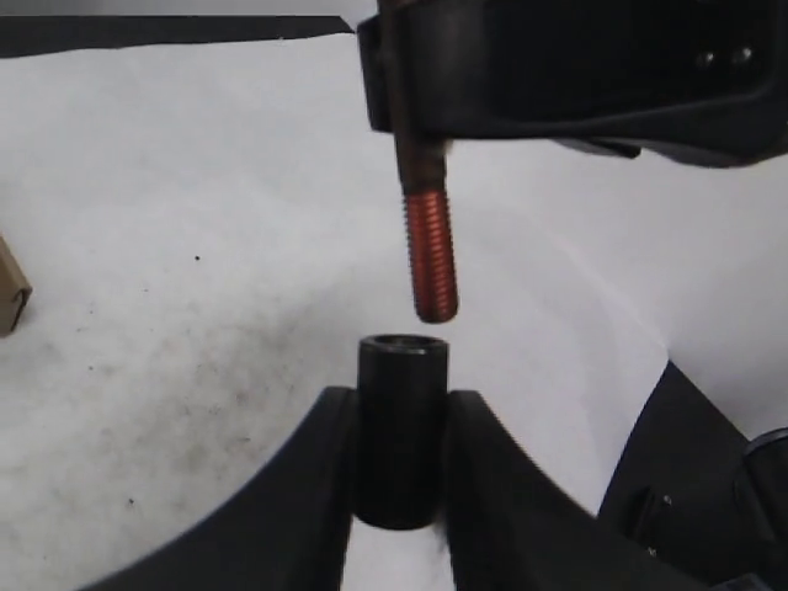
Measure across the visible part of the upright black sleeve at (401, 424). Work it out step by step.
True span ≈ 3.5 cm
Edges: (399, 530), (403, 335)
Span in the image = √((403 - 399)² + (530 - 335)²) = 195 px
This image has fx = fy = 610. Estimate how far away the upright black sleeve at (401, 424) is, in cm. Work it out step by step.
Depth = focal length · true span / span in the image = 610 · 3.5 / 195 = 10.9 cm
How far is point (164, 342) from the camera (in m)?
0.40
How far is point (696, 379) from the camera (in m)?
0.78
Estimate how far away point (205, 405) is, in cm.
38.7
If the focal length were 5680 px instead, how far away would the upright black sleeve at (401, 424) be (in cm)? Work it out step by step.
Depth = focal length · true span / span in the image = 5680 · 3.5 / 195 = 101.9 cm
